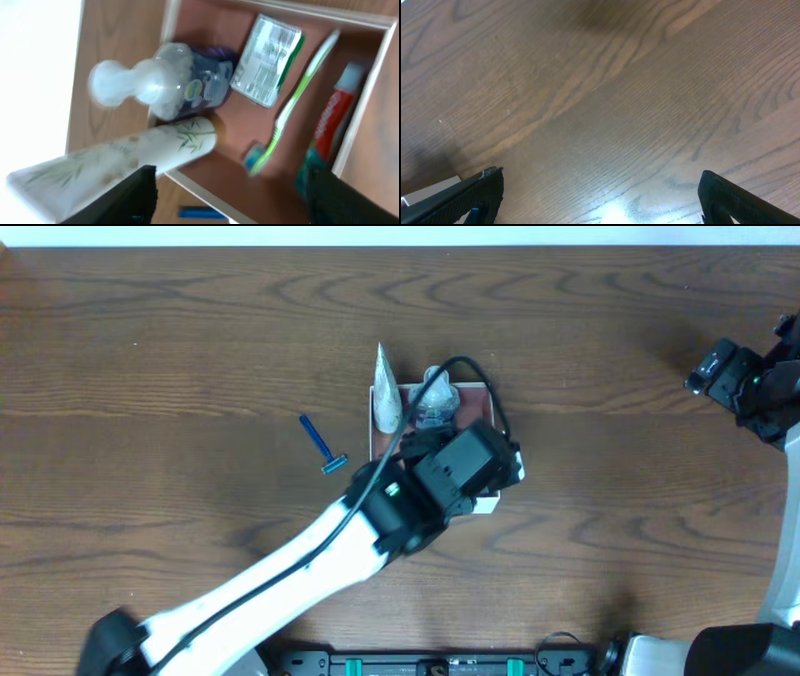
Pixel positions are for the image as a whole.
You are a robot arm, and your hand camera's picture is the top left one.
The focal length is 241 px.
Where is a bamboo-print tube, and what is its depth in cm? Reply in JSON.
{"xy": [121, 164], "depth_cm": 19.1}
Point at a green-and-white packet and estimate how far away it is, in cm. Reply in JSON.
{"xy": [267, 60], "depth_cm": 25.4}
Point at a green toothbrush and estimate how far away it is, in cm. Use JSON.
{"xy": [293, 102], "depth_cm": 25.9}
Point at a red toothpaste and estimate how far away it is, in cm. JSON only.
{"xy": [336, 117], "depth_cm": 22.1}
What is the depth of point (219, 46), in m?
0.308
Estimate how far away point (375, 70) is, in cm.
15.1
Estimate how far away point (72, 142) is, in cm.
55.3
